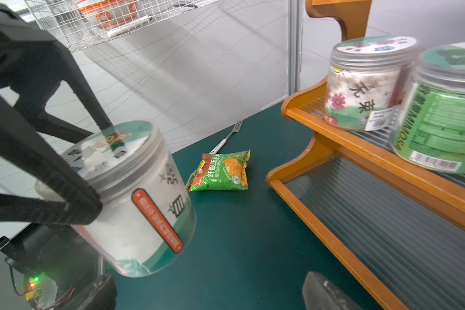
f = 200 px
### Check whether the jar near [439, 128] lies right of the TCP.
yes

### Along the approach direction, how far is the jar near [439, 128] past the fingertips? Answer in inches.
4.3

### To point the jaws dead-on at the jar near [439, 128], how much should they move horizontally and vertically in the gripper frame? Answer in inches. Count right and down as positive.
(7.9, -1.7)

